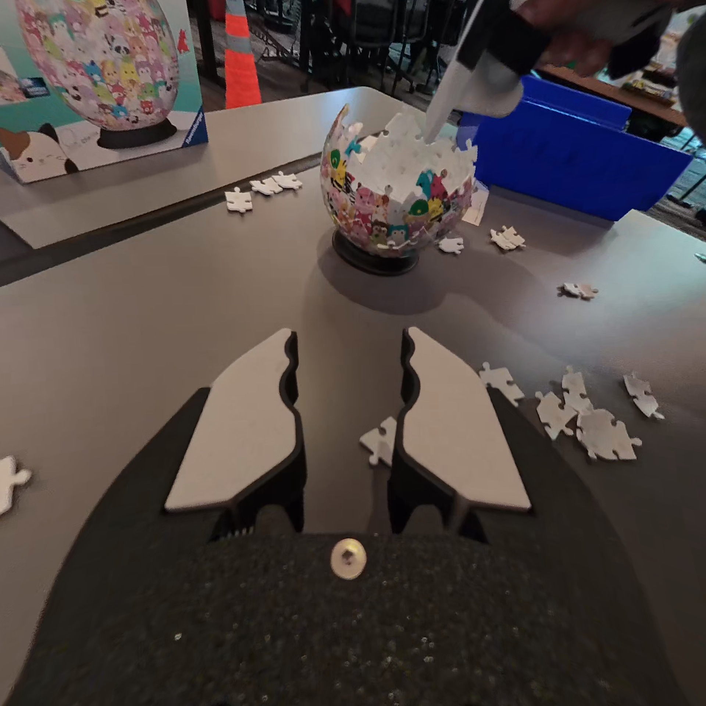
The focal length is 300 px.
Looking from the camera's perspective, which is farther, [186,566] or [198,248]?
[198,248]

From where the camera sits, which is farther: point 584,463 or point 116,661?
point 584,463

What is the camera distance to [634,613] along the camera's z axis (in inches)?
1.82

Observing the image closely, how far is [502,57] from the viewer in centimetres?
20.1

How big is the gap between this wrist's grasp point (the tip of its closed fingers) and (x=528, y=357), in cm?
19.2

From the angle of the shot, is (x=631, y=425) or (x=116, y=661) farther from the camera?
(x=631, y=425)

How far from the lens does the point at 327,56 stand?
2.697 metres

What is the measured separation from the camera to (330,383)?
0.204 meters

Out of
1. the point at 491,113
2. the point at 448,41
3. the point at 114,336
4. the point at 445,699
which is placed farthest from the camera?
the point at 448,41

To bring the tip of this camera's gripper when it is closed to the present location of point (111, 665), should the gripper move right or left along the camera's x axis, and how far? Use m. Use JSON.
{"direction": "left", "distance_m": 0.030}

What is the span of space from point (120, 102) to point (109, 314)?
227mm

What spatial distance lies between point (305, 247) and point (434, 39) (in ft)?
15.036

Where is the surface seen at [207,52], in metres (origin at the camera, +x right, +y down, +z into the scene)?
(-1.031, -2.124, 2.095)

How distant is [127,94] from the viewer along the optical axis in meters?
0.276

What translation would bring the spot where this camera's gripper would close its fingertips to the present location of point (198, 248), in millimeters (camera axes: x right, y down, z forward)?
(-131, -80, 111)

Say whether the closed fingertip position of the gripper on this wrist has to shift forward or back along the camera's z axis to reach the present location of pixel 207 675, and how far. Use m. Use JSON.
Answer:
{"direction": "back", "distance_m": 0.105}

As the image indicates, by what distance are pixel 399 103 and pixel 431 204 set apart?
569 millimetres

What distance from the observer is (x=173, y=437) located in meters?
0.075

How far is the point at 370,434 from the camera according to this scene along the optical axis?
18.6 cm

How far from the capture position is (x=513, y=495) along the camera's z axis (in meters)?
0.062

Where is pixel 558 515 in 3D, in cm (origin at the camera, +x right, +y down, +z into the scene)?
(4.1, 3.2, 5.9)

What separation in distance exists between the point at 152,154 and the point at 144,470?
1.289 feet

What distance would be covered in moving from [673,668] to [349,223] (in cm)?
31.7

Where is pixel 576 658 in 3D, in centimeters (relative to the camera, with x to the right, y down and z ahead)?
(3.0, 4.1, 3.9)

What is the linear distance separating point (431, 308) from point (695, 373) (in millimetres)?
270

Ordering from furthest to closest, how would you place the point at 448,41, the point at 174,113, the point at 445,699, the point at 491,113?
the point at 448,41 → the point at 174,113 → the point at 491,113 → the point at 445,699

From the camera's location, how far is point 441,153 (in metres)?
0.235
